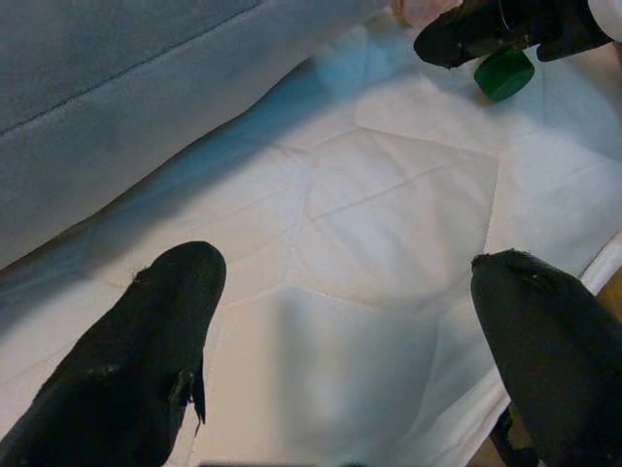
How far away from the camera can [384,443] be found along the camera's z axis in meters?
0.206

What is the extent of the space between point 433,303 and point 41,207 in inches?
7.43

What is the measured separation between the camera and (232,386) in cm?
19.7

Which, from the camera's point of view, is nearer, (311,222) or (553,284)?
(553,284)

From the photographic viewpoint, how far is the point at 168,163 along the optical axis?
0.236m

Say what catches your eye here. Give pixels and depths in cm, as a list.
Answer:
- green cap (504, 74): 23.2 cm

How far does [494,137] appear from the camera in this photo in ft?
0.804

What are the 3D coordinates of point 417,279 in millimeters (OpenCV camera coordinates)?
(57, 24, 217)

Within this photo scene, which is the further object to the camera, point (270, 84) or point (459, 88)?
point (459, 88)

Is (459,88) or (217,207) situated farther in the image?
(459,88)

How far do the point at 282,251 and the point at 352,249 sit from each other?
38 mm

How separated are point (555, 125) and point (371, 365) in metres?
0.191

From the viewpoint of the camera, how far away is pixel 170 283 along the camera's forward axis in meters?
0.076

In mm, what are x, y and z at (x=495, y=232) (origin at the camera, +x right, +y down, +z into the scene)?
(106, -2, 231)

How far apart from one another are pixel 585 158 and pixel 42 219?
0.297 m

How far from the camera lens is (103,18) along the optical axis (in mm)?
125

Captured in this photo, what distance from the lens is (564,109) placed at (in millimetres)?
254

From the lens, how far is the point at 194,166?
0.770 ft
